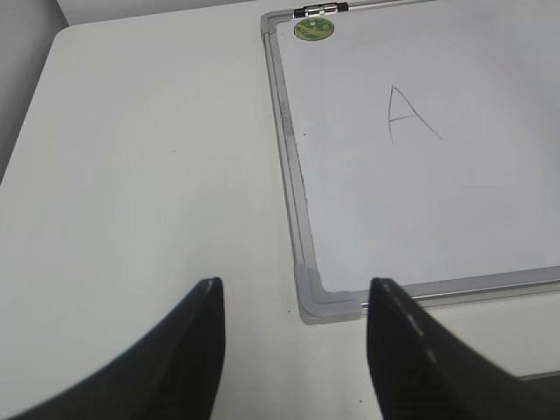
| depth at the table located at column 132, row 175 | 0.456 m. |
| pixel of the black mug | Not in view. |
